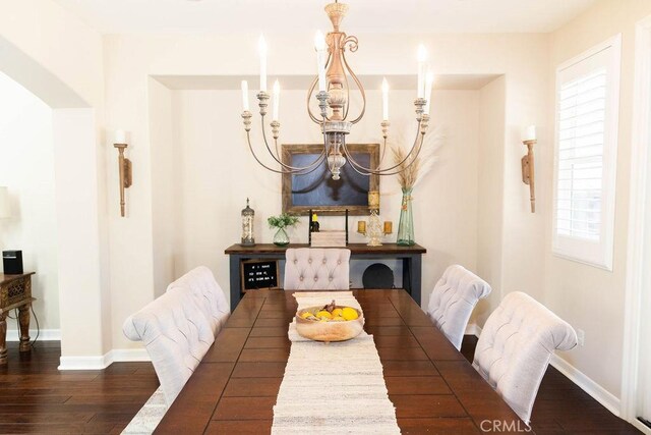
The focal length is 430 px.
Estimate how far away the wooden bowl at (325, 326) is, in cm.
181.6
